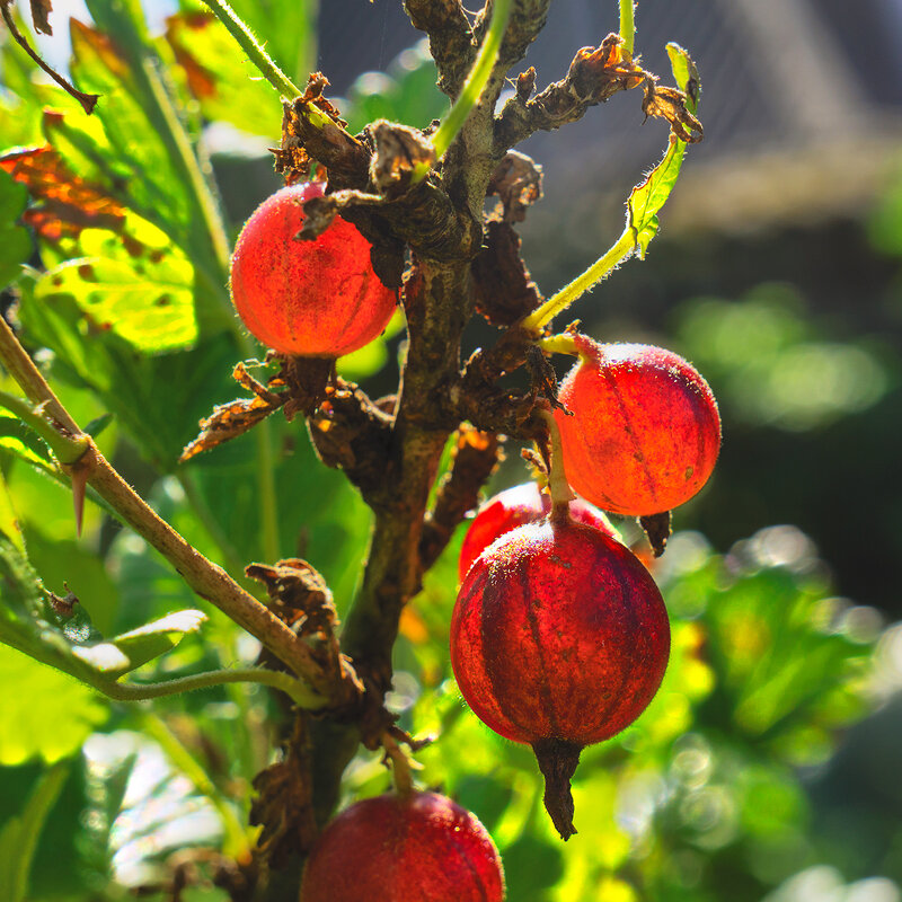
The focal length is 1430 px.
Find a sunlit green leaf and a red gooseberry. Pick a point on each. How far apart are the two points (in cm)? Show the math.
Sunlit green leaf: at (663, 170), depth: about 11.5 cm
Red gooseberry: at (559, 645), depth: about 10.8 cm
Difference in the image plane: about 3.8 cm
Depth difference = 11.5 - 10.8 = 0.7 cm
Distance = sqrt(difference in the image plane^2 + depth difference^2) = sqrt(3.8^2 + 0.7^2) = 3.9 cm
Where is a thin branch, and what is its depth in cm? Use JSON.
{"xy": [211, 681], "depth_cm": 11.2}
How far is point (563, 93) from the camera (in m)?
0.117
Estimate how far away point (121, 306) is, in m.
0.149
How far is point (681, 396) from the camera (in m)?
0.117
